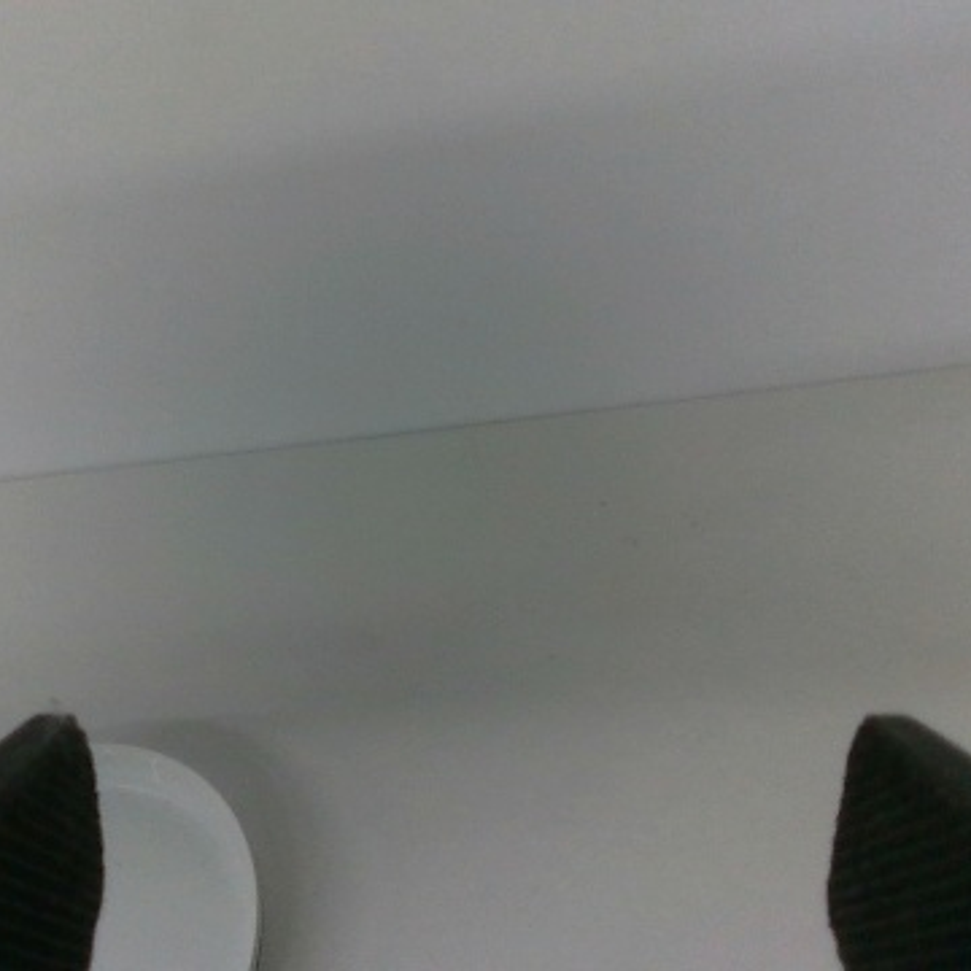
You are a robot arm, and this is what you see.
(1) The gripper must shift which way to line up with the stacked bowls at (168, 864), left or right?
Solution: My answer: left.
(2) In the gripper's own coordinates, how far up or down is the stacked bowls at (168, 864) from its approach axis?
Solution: Target offset 0.246 m down.
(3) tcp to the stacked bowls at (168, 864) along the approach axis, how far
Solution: The stacked bowls at (168, 864): 0.319 m.
